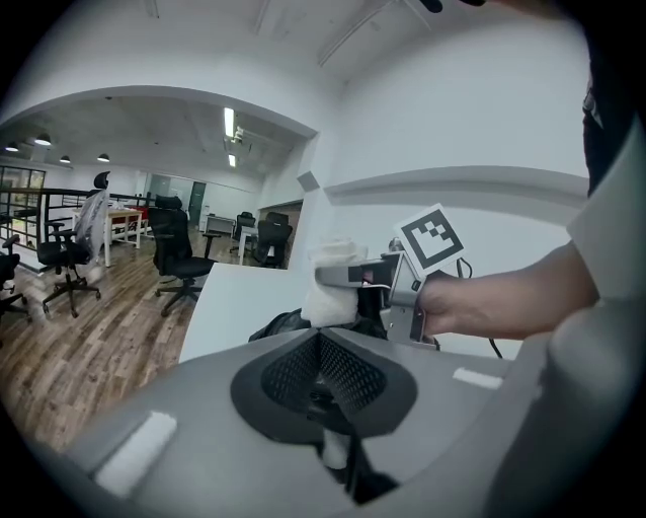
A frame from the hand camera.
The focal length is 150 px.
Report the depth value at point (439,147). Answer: ~58 centimeters
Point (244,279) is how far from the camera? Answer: ~60 centimeters
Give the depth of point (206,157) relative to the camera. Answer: ~391 centimeters
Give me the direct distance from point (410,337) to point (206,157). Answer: ~665 centimeters
